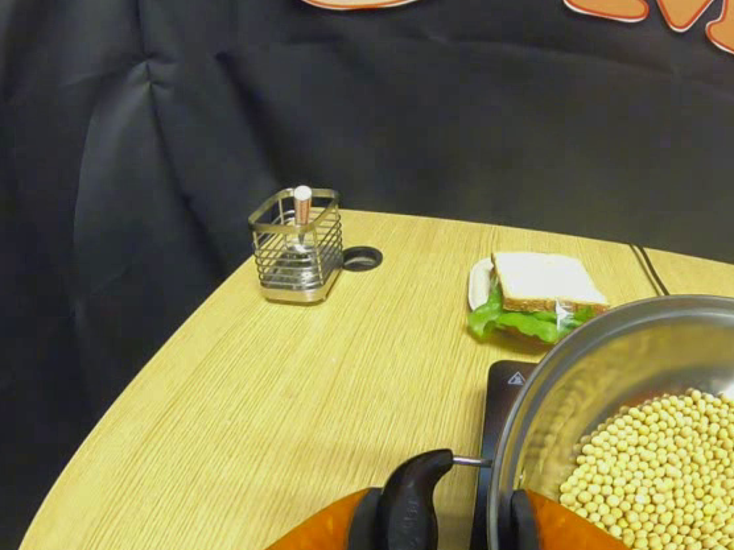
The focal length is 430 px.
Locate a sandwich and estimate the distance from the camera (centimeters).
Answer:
[533,293], 37.8 centimeters

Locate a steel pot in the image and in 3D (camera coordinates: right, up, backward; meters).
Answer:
(650,359), at (0.151, -0.050, -0.186)

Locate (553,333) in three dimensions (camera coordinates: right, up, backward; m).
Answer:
(0.163, -0.057, -0.341)

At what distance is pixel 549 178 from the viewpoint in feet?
1.78

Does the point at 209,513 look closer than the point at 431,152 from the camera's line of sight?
Yes

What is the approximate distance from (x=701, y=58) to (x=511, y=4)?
26.6cm

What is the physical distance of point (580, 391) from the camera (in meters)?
0.17

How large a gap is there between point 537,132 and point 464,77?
0.13m

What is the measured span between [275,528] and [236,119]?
66.0 cm

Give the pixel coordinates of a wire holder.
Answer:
(296, 247)

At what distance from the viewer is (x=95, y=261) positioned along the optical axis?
0.54 metres

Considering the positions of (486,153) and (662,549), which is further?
(486,153)

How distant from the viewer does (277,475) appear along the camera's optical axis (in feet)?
0.84

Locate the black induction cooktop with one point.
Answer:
(504,392)

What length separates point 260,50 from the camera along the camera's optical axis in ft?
1.86

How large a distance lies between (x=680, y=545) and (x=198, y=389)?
0.36 m

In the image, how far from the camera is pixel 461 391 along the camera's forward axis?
32.0cm

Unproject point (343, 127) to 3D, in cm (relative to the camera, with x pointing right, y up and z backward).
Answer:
(-4.1, 25.3, -60.2)

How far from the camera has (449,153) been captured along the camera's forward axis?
57.2cm

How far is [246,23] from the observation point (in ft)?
1.78

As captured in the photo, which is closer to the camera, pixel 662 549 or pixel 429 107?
pixel 662 549
